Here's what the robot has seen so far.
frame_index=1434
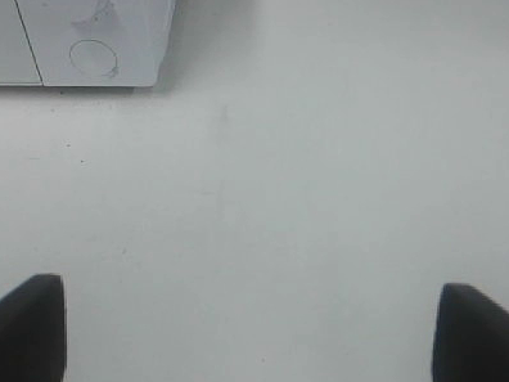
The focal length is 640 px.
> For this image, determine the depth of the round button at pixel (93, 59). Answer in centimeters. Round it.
Approx. 50 cm
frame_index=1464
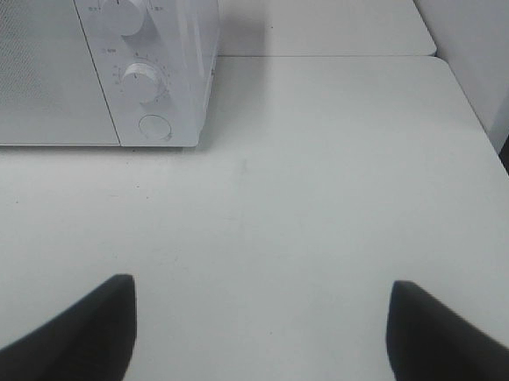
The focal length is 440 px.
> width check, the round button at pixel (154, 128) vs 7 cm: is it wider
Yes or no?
No
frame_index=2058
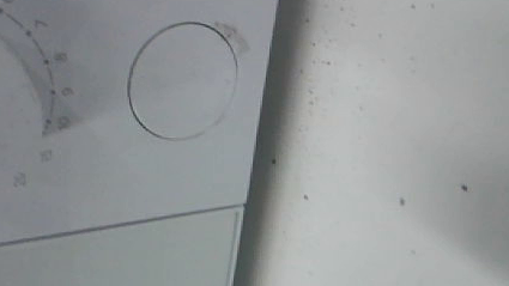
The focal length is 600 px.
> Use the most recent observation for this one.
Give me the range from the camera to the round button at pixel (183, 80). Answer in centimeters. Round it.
Approx. 17 cm
